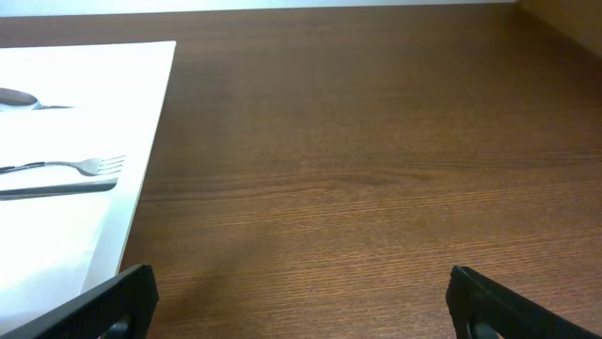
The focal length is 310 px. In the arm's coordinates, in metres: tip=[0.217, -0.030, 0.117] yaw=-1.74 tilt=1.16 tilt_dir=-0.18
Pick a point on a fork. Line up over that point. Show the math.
Fork: pixel (95, 166)
Where the gripper would land: below the picture
Gap right in the picture: about -0.192 m
Gap up in the picture: about 0.156 m
Picture right, in the arm's axes = (cos(yaw), sin(yaw)) = (cos(-1.74), sin(-1.74)) = (-0.168, -0.986)
Picture up, in the arm's axes = (-sin(yaw), cos(yaw)) = (0.986, -0.168)
Move = gap right * picture right + gap up * picture up = -0.192 * (-0.168, -0.986) + 0.156 * (0.986, -0.168) = (0.186, 0.163) m
Goal = tip + move = (0.217, -0.030) + (0.186, 0.163) = (0.403, 0.133) m
Length of the move = sqrt(0.186^2 + 0.163^2) = 0.247 m
Already lined up (within 0.02 m)? 0.247 >= 0.02, so no
